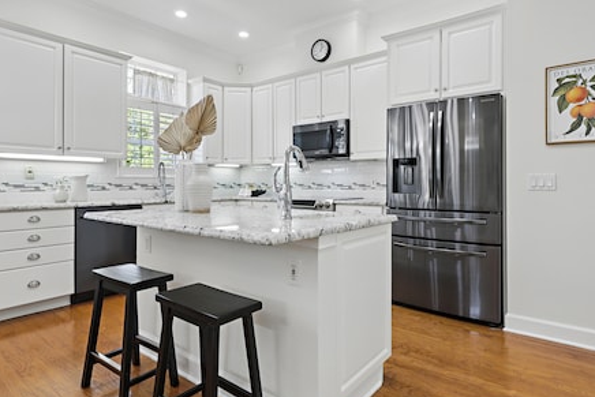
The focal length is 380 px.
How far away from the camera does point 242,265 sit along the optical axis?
5.99ft

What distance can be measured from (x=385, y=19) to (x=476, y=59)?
164cm

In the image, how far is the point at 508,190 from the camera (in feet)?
9.41

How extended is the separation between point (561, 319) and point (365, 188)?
7.65ft

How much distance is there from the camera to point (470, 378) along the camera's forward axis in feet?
7.10

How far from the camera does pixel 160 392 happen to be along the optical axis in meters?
1.61

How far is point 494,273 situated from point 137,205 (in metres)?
3.28

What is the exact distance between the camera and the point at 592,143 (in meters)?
2.52

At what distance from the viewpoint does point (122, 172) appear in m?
4.35

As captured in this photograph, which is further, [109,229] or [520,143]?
[109,229]

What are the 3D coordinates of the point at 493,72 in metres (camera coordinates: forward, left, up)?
(2.95, -1.53, 0.99)

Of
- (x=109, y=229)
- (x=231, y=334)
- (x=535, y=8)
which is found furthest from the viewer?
(x=109, y=229)

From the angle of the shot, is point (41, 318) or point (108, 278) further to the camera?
point (41, 318)

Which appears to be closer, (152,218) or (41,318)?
(152,218)

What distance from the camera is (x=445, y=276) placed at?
3.11 metres

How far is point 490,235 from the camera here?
2.91m

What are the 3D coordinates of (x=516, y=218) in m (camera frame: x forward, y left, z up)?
(2.84, -1.62, -0.14)

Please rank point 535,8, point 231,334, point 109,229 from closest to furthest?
point 231,334 → point 535,8 → point 109,229

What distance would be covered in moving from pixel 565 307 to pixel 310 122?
3104 mm

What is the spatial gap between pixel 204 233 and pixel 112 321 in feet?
6.83

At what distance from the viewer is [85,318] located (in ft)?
10.2

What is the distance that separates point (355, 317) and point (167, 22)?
14.0ft

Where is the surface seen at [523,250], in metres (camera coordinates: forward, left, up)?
(2.82, -1.65, -0.37)
